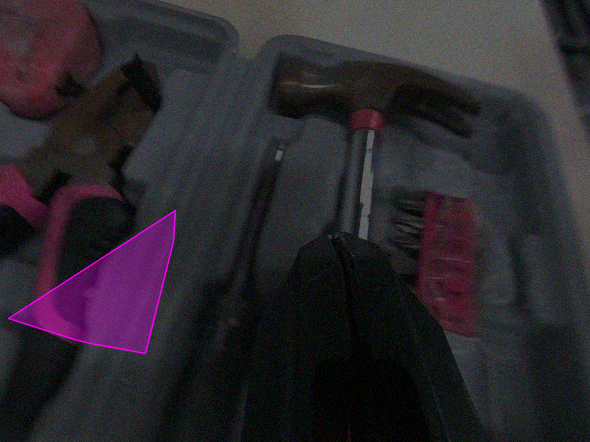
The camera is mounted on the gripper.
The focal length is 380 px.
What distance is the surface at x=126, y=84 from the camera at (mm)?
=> I'd say 134 mm.
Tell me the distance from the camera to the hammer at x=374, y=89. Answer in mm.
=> The hammer at x=374, y=89 sits about 140 mm away.
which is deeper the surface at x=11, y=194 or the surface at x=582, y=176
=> the surface at x=582, y=176
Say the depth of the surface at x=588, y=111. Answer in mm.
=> The camera is 197 mm from the surface at x=588, y=111.
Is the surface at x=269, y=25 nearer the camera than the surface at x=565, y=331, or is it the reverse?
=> The surface at x=565, y=331 is the nearer one.
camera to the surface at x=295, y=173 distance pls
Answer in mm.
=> Depth: 127 mm.
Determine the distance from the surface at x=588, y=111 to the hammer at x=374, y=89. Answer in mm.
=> Roughly 139 mm.
